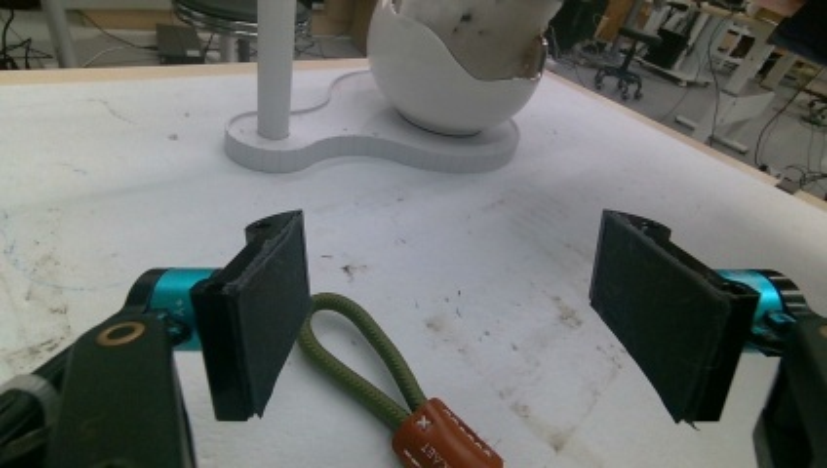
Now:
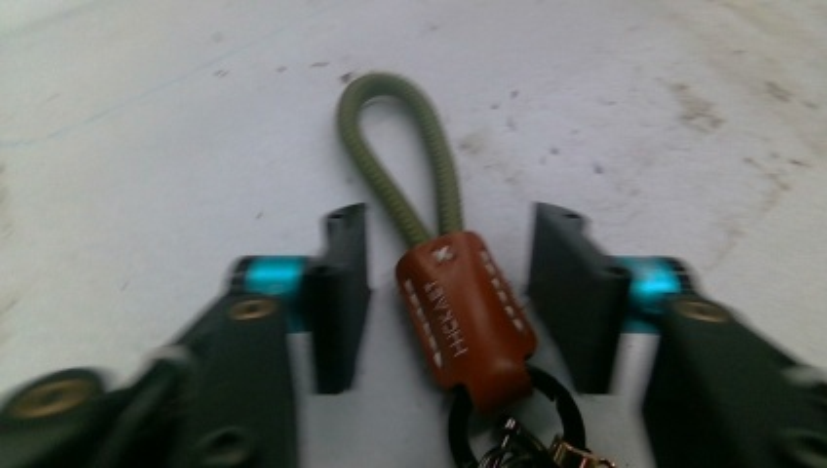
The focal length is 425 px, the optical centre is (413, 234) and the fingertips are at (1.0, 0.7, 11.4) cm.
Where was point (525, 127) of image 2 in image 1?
[467, 316]
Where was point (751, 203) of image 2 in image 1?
[603, 375]
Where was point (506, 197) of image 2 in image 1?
[459, 362]
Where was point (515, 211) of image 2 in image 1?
[466, 372]
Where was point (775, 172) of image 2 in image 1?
[613, 356]
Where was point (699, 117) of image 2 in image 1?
[569, 318]
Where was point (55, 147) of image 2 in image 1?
[113, 296]
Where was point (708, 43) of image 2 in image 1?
[569, 272]
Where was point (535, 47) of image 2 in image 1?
[470, 262]
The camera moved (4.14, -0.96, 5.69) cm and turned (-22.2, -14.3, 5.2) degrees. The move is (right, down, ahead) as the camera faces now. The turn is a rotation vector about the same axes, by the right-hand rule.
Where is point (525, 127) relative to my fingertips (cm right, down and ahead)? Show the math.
Same point in image 1: (467, 316)
Lens distortion: small
Without the rotation = (467, 316) rotated by (22.2, 14.3, -5.2) degrees = (582, 138)
Parallax in x = 582 - 525 = 57 px
Pixels from centre = 582 - 413 = 169 px
Depth = (focal length × move right - pixels from centre × move ahead) / parallax = (425 × 4.14 - 169 × 5.69) / 57 = (1759.5 - 961.61) / 57 = 797.89 / 57 = 14.0 cm
Right of the camera = (x - centre x) × depth / focal length = (525 - 413) × 14.0 / 425 = 3.7 cm
Down from the camera = (y - centre y) × depth / focal length = (127 - 234) × 14.0 / 425 = -3.5 cm
Offset = (right, down, depth) - fingertips = (3.7, -3.5, 14.0) - (1.0, 0.7, 11.4) = (2.7, -4.2, 2.6) cm
Between the fingers? no
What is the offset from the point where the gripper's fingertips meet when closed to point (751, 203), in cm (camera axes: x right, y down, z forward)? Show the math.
Same point in image 1: (603, 375)
Lens distortion: small, but the shift is too small to rely on once the turn is undone
Depth by eye ≈ 12.1 cm
Right of the camera = (x - centre x) × depth / focal length = (751 - 413) × 12.1 / 425 = 9.6 cm
Down from the camera = (y - centre y) × depth / focal length = (203 - 234) × 12.1 / 425 = -0.9 cm
Offset = (right, down, depth) - fingertips = (9.6, -0.9, 12.1) - (1.0, 0.7, 11.4) = (8.6, -1.6, 0.7) cm
Between the fingers? no
